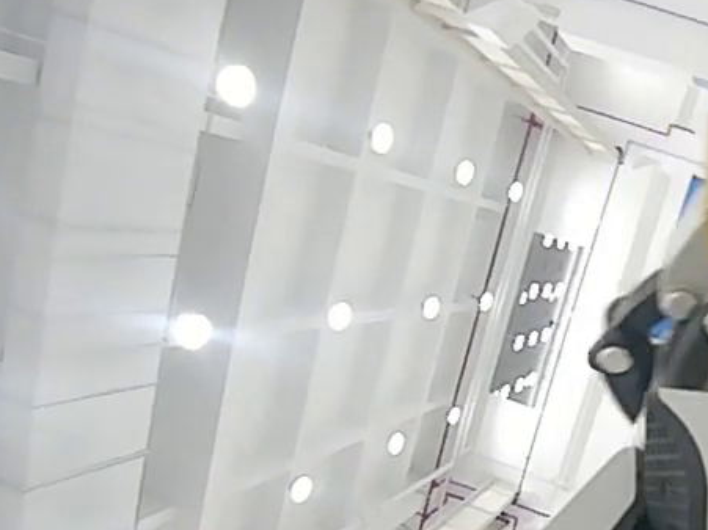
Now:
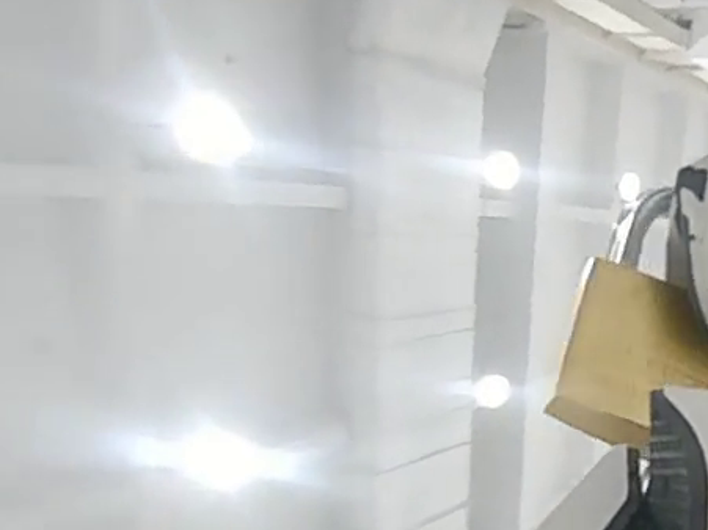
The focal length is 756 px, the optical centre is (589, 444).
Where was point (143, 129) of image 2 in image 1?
out of view
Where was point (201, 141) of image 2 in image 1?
out of view
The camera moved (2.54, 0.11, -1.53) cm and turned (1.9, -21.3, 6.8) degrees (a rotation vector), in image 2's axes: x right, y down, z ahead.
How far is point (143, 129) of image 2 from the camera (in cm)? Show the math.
In image 1: out of view, so can't triangulate
Depth ≈ 296.1 cm
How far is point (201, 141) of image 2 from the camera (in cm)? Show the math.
In image 1: out of view, so can't triangulate
Depth ≈ 312.0 cm
